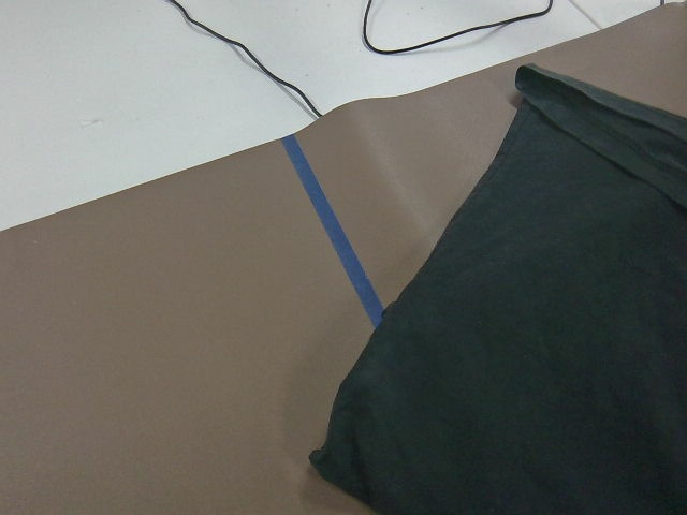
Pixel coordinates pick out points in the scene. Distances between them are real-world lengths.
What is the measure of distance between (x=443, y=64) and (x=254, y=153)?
29.6 cm

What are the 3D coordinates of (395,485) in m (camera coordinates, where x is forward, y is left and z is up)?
(0.238, -0.025, -0.107)

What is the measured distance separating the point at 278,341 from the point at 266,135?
27.8cm

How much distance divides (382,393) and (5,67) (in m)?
0.575

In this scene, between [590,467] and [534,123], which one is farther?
[534,123]

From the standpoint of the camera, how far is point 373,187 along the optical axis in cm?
33.5

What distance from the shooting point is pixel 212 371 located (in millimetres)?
277

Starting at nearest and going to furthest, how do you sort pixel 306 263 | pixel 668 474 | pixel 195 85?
1. pixel 668 474
2. pixel 306 263
3. pixel 195 85

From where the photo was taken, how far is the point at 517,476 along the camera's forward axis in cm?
23.8

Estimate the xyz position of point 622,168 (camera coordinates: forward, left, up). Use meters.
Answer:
(0.328, -0.183, 0.060)

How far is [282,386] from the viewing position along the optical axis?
0.272 m

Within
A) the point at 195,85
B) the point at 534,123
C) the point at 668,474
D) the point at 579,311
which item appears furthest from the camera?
the point at 195,85

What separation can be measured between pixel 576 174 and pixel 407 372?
18.2 cm

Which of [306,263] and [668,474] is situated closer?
[668,474]

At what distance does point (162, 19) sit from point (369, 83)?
0.269 metres

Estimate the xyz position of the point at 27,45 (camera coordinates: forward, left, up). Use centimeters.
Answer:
(57.3, 36.6, 24.8)

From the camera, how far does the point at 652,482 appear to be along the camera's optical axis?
24.1cm

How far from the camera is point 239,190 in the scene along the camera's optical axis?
336mm

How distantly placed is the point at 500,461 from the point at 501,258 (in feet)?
0.370

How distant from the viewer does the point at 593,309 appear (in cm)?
27.9

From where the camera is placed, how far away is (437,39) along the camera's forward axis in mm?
567

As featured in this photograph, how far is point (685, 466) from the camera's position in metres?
0.242

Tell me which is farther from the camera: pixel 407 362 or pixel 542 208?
pixel 542 208
